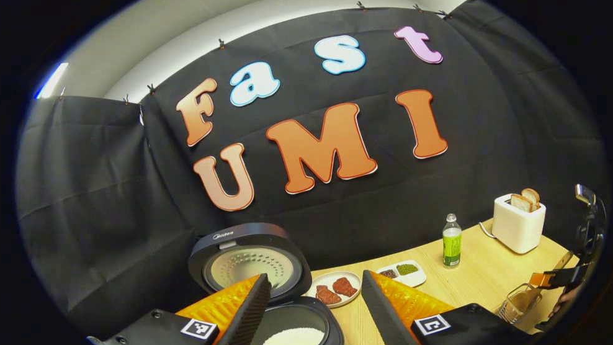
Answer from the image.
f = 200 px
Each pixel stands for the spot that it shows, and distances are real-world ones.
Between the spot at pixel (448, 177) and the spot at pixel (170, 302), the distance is 1355 mm.
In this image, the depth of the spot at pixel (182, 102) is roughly 880 mm.
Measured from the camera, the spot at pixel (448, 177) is 623 mm away.
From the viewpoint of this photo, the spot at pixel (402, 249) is 703 mm away.
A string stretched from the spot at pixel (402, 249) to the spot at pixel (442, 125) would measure 595 mm.
